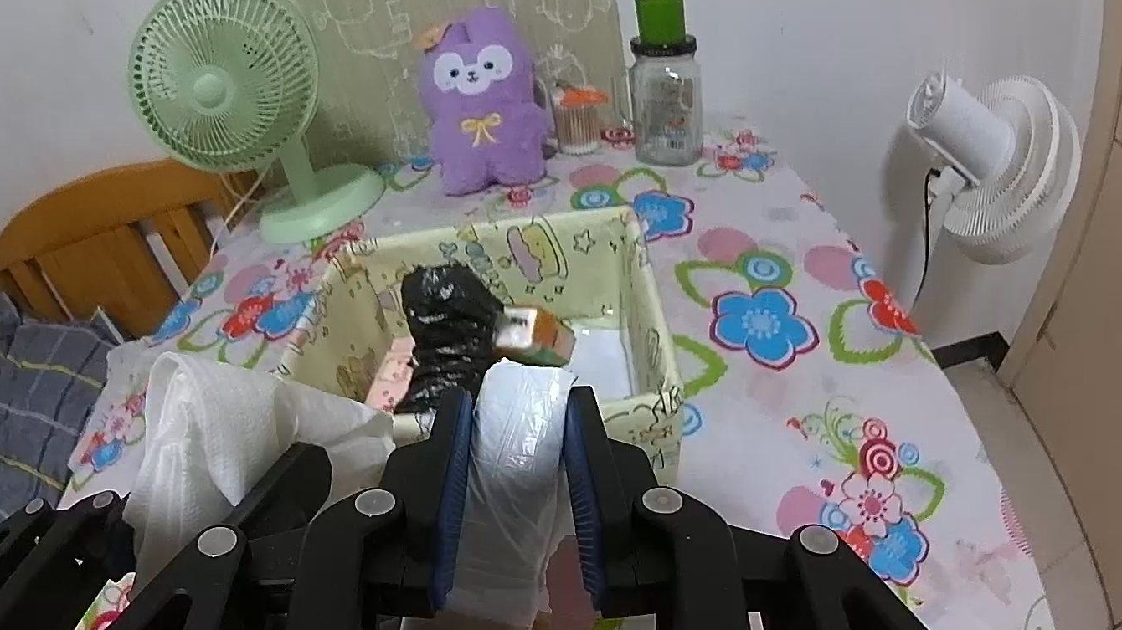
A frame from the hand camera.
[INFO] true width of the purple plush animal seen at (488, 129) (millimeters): 123
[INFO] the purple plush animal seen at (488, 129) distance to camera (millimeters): 540
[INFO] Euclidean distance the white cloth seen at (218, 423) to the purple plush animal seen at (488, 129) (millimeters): 482
